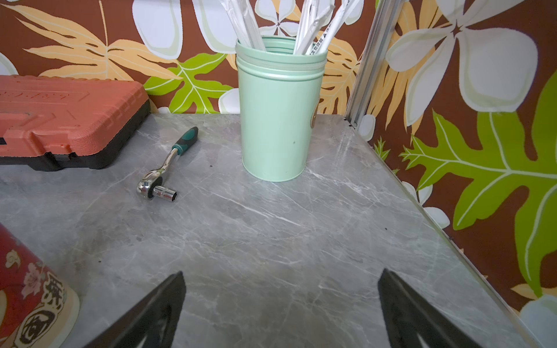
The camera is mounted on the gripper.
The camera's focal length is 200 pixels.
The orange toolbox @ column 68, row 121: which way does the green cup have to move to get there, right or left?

left

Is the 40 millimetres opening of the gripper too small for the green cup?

yes

